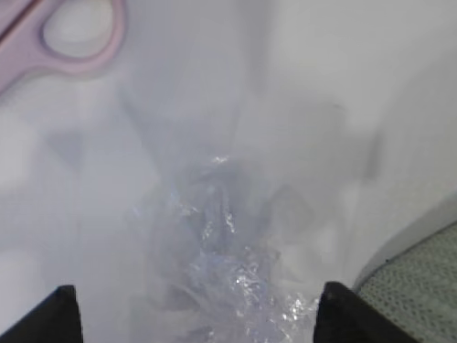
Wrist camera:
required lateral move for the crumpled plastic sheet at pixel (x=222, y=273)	right
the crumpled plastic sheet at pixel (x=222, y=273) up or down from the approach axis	down
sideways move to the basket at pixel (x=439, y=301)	right by 9.7 cm
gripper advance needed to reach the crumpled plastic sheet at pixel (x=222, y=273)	6.1 cm
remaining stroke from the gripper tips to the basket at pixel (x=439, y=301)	4.6 cm
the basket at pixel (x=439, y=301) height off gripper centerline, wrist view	down by 3.7 cm
